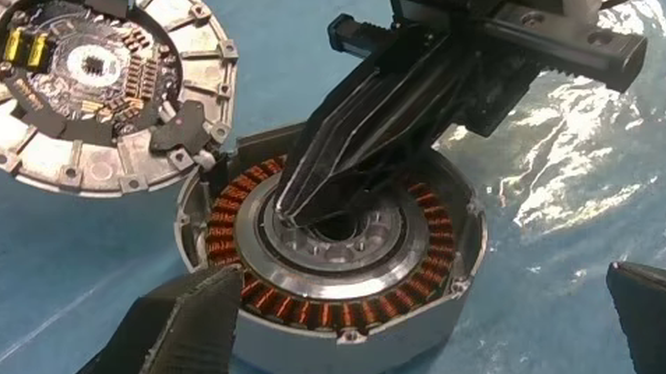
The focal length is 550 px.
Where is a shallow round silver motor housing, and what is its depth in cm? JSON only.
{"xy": [349, 297], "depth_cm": 15.1}
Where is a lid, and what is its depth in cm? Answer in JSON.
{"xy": [78, 71], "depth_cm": 17.0}
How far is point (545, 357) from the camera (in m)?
0.177
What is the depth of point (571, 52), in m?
0.142
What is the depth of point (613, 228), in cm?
22.3
